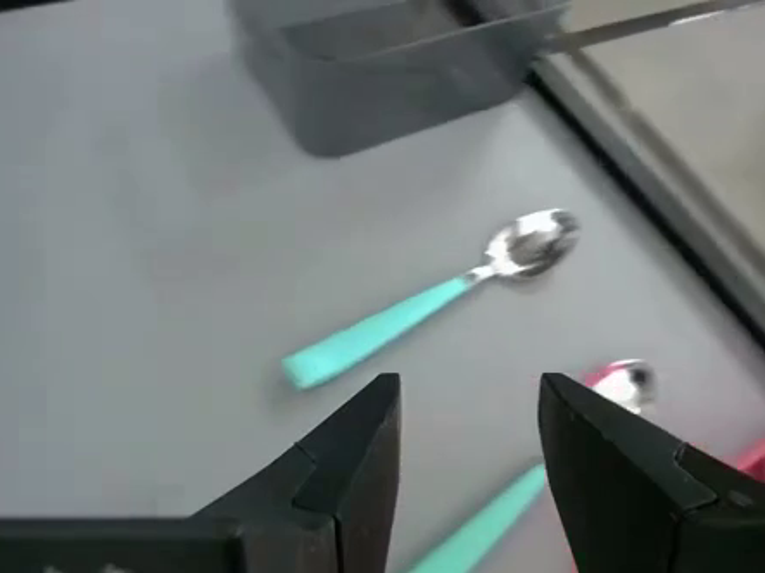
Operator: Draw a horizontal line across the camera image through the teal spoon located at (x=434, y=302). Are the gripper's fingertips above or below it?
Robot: Below
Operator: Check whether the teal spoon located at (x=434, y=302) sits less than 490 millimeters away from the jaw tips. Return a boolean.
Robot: True
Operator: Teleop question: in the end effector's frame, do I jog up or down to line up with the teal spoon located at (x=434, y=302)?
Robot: Down
